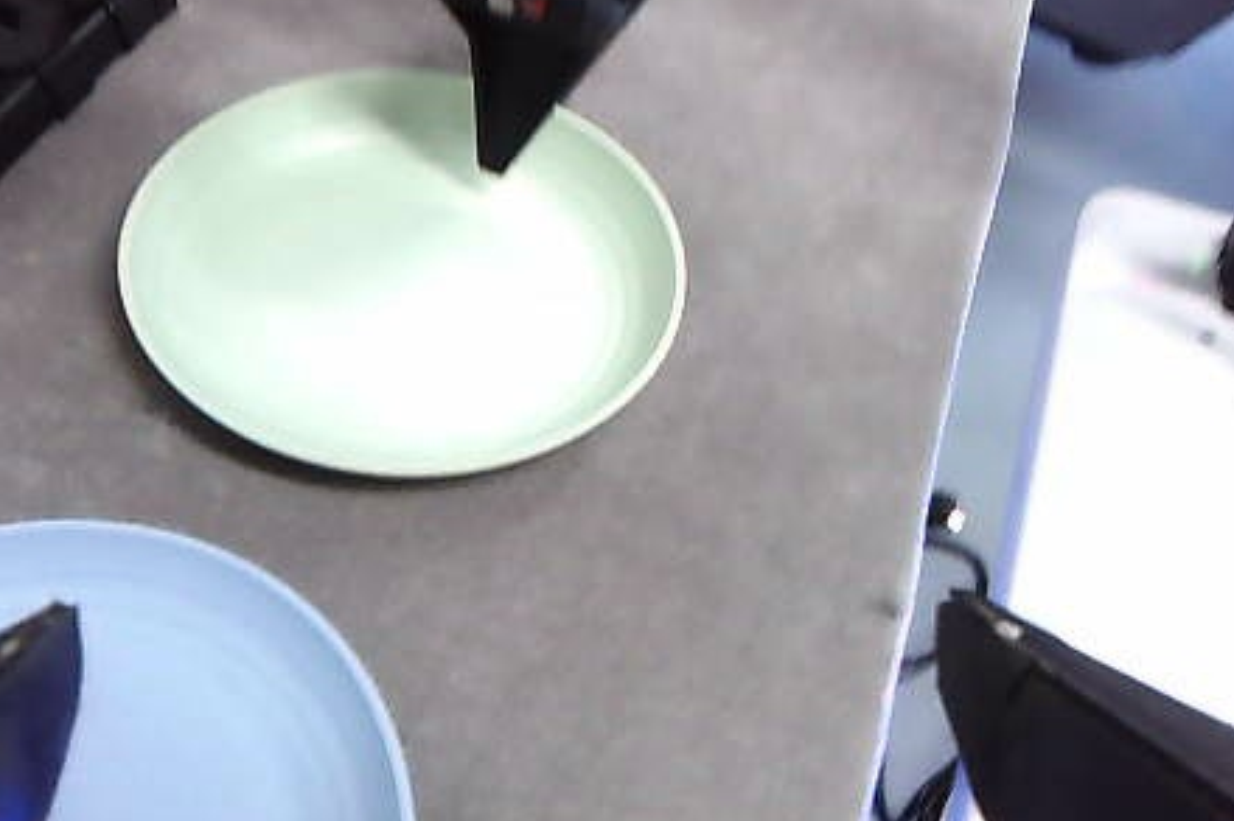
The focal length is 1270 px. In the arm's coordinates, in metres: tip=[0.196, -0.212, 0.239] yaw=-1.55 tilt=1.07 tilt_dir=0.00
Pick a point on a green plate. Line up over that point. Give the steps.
Green plate: at (382, 309)
Where the gripper would land: below the picture
Offset right in the picture ~ -0.039 m
Offset up in the picture ~ 0.259 m
Picture right, in the arm's axes = (cos(yaw), sin(yaw)) = (cos(-1.55), sin(-1.55)) = (0.021, -1.000)
Picture up, in the arm's axes = (-sin(yaw), cos(yaw)) = (1.000, 0.021)
Move = offset right * picture right + offset up * picture up = -0.039 * (0.021, -1.000) + 0.259 * (1.000, 0.021) = (0.258, 0.044) m
Target = tip + move = (0.196, -0.212) + (0.258, 0.044) = (0.454, -0.168) m
Distance to move = sqrt(0.258**2 + 0.044**2) = 0.262 m
Lined up already (within 0.02 m)? 0.262 >= 0.02, so no
